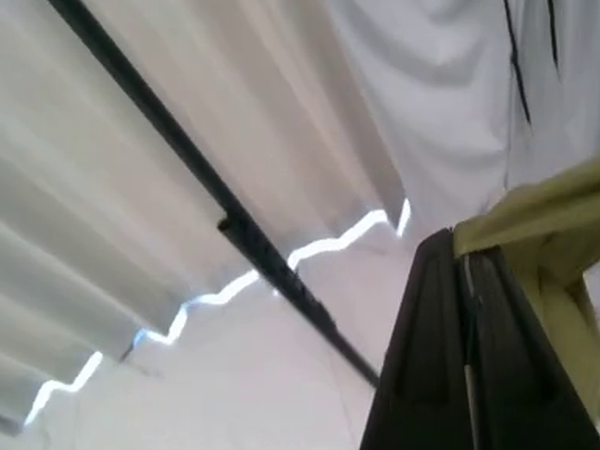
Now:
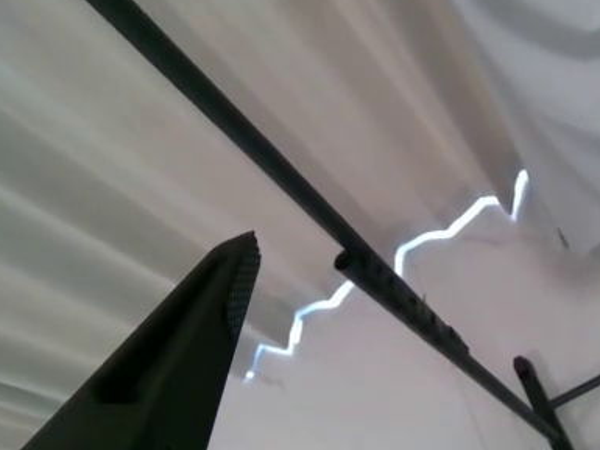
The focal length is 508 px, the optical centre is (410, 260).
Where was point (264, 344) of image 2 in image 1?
[143, 329]
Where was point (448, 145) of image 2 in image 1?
[344, 159]
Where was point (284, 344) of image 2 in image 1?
[165, 332]
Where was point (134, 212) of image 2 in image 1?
[20, 184]
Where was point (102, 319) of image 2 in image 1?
out of view
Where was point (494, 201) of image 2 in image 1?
[383, 218]
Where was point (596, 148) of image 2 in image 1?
[443, 159]
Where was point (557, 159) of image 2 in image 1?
[416, 166]
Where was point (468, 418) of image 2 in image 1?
[339, 407]
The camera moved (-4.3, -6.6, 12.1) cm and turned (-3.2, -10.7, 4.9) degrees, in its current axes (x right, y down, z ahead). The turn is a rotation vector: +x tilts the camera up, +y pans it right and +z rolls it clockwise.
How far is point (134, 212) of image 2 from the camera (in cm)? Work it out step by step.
Match in image 1: (20, 184)
Lens distortion: small
Corrected for the turn = (20, 184) rotated by (3.2, 10.7, -4.9) degrees = (146, 191)
Disparity in y = 191 - 212 = -21 px
Pixels from centre = 191 - 260 = -69 px
Depth = (focal length * move down - pixels from centre * move ahead) / disparity = (508 * (-6.6) - (-69) * 12.1) / (-21) = (-3352.8 - (-834.9)) / (-21) = -2517.9 / (-21) = 119.9 cm
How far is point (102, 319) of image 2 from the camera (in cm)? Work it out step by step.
Match in image 1: out of view, so can't triangulate
Estimated depth ~ 132.1 cm
